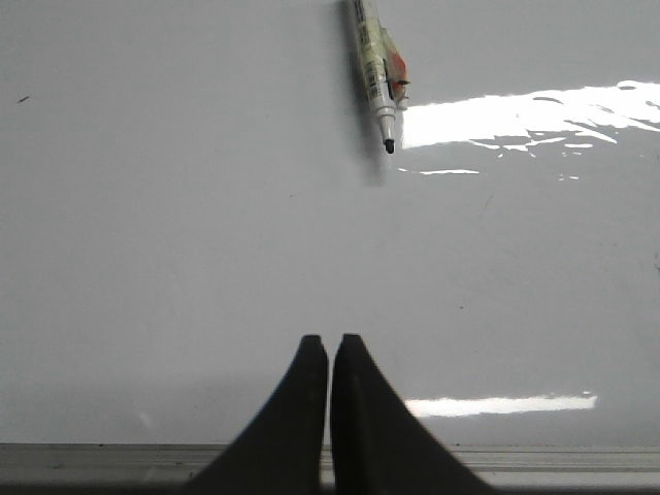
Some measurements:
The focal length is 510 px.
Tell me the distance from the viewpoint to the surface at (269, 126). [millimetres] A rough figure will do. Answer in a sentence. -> It's 317 mm away.
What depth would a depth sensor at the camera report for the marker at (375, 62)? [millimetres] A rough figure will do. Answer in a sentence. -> The marker at (375, 62) sits about 298 mm away.
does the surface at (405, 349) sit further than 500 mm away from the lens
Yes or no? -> No
